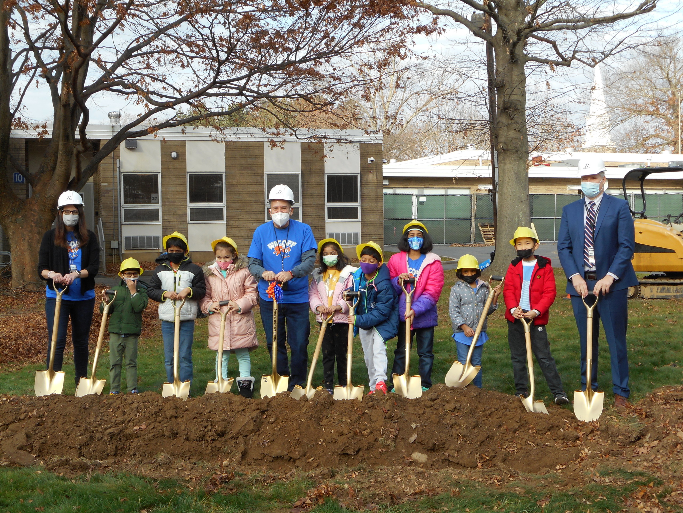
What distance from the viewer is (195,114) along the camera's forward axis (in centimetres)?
1608

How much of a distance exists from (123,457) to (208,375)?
9.48 feet

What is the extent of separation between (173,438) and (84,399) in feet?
3.21

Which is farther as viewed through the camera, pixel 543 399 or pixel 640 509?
pixel 543 399

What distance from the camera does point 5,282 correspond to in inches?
596

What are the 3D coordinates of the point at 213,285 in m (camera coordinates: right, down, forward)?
(-1.33, 0.30, 6.46)

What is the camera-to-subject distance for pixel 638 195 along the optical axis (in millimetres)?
33688

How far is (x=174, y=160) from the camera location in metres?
21.4

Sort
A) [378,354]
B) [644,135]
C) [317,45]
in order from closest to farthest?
[378,354] < [317,45] < [644,135]

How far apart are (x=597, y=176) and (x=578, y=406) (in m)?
2.10

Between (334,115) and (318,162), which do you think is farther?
(318,162)

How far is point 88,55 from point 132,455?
9004 millimetres

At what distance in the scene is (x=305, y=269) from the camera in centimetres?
595

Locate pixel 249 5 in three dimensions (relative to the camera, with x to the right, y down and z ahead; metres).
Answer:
(-1.77, -4.81, 11.97)

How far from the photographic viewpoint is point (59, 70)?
47.6 ft

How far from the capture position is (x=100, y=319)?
1107cm

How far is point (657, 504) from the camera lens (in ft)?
11.8

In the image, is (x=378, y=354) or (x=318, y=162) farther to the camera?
(x=318, y=162)

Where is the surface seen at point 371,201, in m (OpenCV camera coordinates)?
(1.11, -2.05, 23.25)

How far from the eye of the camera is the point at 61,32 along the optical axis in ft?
43.9

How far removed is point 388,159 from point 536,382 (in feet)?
133

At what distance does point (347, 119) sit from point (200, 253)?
944 centimetres

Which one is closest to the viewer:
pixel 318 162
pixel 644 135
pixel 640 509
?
pixel 640 509
